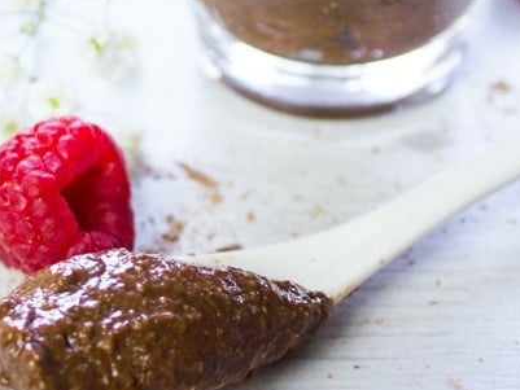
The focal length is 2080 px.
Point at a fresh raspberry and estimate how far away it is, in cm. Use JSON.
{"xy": [48, 196], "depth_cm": 25.8}
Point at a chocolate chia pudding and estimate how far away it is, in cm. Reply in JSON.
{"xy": [140, 333], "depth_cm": 23.6}
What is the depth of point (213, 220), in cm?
27.3
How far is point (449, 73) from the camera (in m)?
0.298
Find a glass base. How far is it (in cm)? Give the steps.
Pixel: (328, 78)
Edges: (204, 68), (450, 78)
Span in the image = √((450 − 204)² + (78 − 68)²) = 246 px
Actual span ≈ 3.5 cm
Depth = focal length × actual span ÷ span in the image = 2080 × 3.5 ÷ 246 = 29.6 cm
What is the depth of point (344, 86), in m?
0.290
